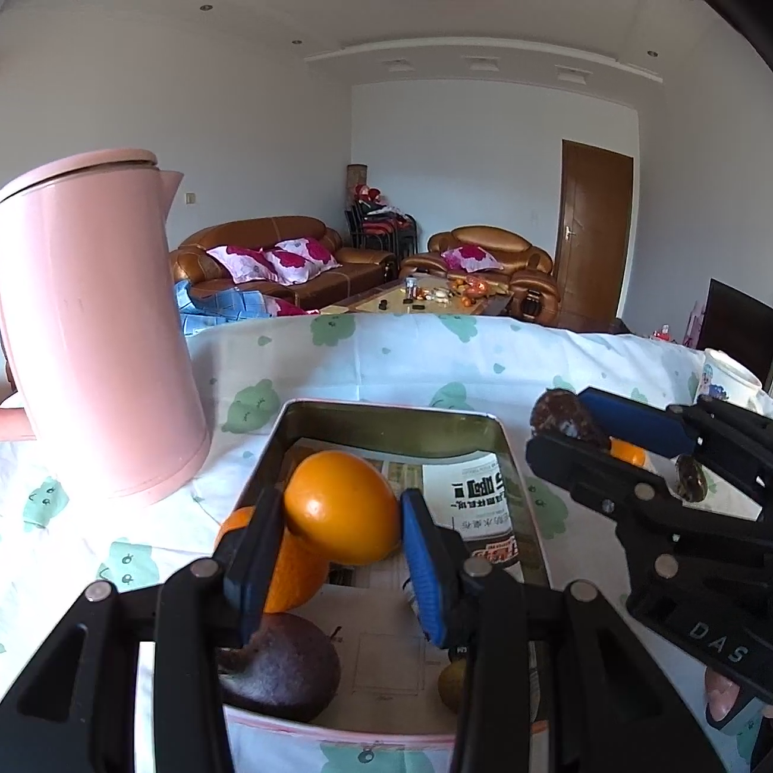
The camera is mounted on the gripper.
### Would denying that the large orange at (x=339, y=503) is to the right of the pink kettle be a mistake?
(1) no (2) yes
2

### Left or right: which direction should I push the pink kettle to widen its gap from the photo's centre line?
(1) left (2) right
1

### A helper must lay a rope straight from the camera to one object. Which requires the longest rope, the dark brown fruit at (x=286, y=675) or the pink kettle?
(1) the dark brown fruit (2) the pink kettle
2

